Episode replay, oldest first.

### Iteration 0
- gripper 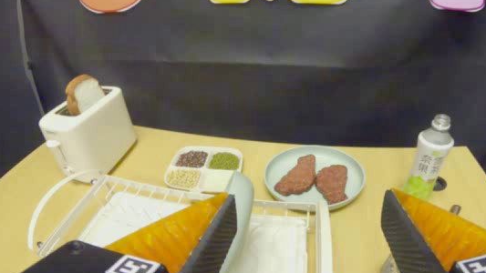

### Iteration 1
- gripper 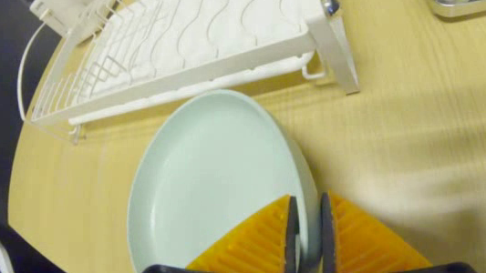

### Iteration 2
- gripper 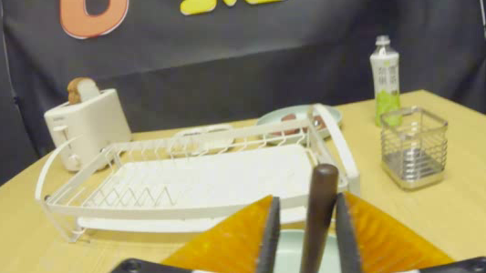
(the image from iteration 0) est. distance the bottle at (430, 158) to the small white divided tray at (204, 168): 17.0 in
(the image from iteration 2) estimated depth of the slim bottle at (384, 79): 20.1 in
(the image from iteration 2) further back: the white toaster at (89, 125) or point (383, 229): the white toaster at (89, 125)
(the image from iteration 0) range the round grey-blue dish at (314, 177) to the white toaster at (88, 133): 18.2 in
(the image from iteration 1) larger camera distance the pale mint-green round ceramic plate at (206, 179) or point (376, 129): the pale mint-green round ceramic plate at (206, 179)
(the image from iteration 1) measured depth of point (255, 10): 11.3 in
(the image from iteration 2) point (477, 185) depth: 11.5 in
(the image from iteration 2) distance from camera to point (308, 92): 34.2 in
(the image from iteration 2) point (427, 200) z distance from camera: 12.1 in
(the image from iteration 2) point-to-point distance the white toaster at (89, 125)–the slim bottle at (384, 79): 24.4 in
